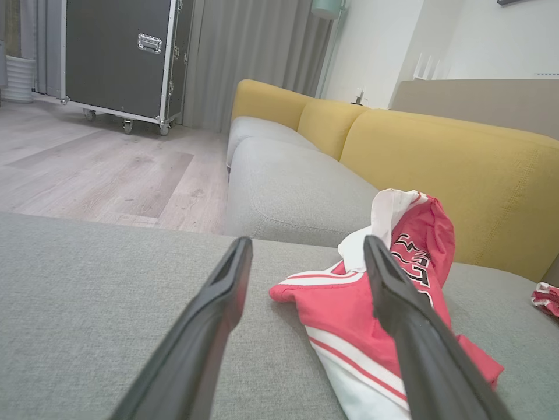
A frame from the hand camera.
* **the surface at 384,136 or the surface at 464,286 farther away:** The surface at 384,136.
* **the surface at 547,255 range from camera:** 71.0 centimeters.
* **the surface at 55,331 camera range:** 20.8 centimeters.
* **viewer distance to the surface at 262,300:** 28.2 centimeters.
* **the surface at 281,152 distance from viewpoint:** 121.6 centimeters.
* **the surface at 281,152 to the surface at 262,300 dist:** 99.1 centimeters.
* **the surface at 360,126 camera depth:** 152.5 centimeters.
